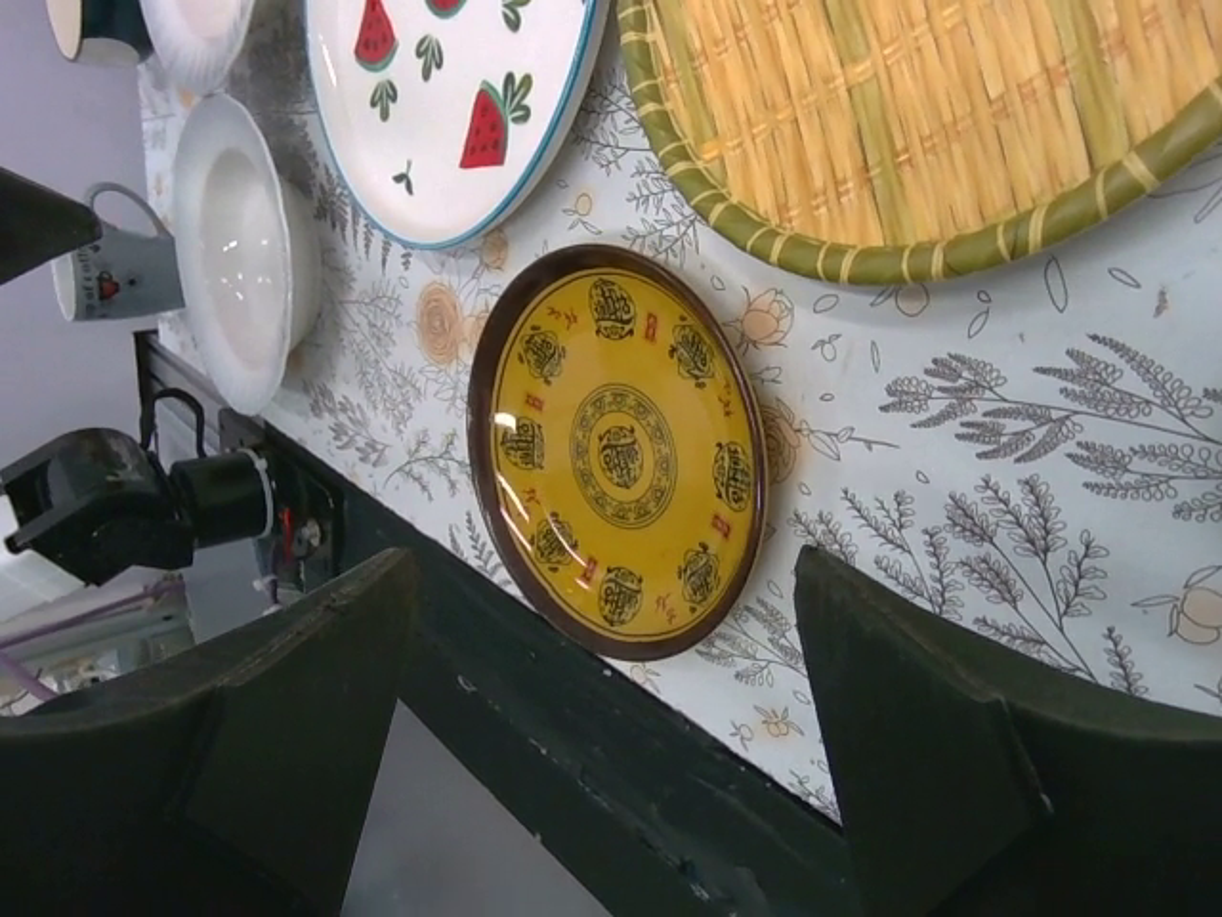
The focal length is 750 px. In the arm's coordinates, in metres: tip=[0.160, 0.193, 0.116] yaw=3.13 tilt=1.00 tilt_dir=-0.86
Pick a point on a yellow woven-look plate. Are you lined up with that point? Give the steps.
Yellow woven-look plate: at (863, 142)
Going straight down, the gripper lands at: (860, 486)
Offset right in the image: about 0.004 m
Offset up in the image: about 0.091 m
Image right, in the arm's axes = (cos(yaw), sin(yaw)) = (cos(3.13), sin(3.13)) = (-1.000, 0.012)
Image up, in the arm's axes = (-sin(yaw), cos(yaw)) = (-0.012, -1.000)
Move = offset right * image right + offset up * image up = 0.004 * (-1.000, 0.012) + 0.091 * (-0.012, -1.000) = (-0.005, -0.091) m
Goal = tip + move = (0.160, 0.193) + (-0.005, -0.091) = (0.155, 0.102) m
Distance to move = sqrt((-0.005)^2 + (-0.091)^2) = 0.091 m
Lined up (within 0.02 m)? 0.091 >= 0.02, so no
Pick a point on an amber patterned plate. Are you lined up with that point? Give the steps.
Amber patterned plate: at (617, 440)
Going straight down, the gripper lands at: (860, 486)
Offset right in the image: about -0.095 m
Offset up in the image: about 0.003 m
Image right, in the arm's axes = (cos(yaw), sin(yaw)) = (cos(3.13), sin(3.13)) = (-1.000, 0.012)
Image up, in the arm's axes = (-sin(yaw), cos(yaw)) = (-0.012, -1.000)
Move = offset right * image right + offset up * image up = -0.095 * (-1.000, 0.012) + 0.003 * (-0.012, -1.000) = (0.095, -0.004) m
Goal = tip + move = (0.160, 0.193) + (0.095, -0.004) = (0.255, 0.189) m
Distance to move = sqrt(0.095^2 + (-0.004)^2) = 0.095 m
Lined up (within 0.02 m)? 0.095 >= 0.02, so no
